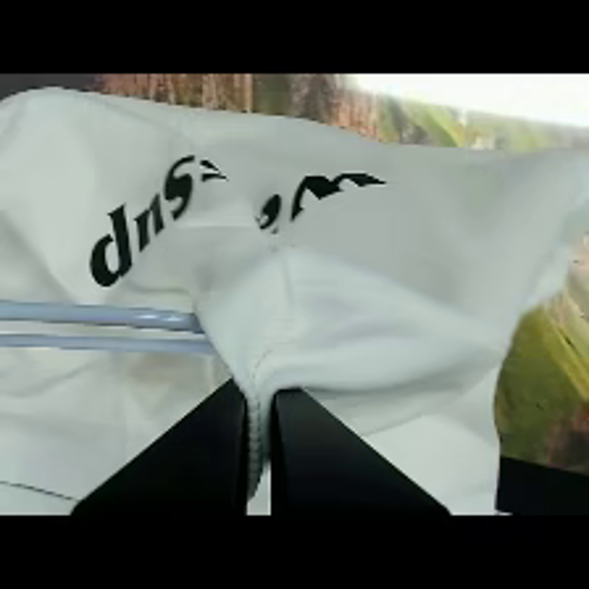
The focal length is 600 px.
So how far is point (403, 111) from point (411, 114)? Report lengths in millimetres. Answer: 6
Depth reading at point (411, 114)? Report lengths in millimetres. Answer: 450
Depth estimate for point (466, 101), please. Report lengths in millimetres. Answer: 444
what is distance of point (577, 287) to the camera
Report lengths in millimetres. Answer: 434
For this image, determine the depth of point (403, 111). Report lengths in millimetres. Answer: 450
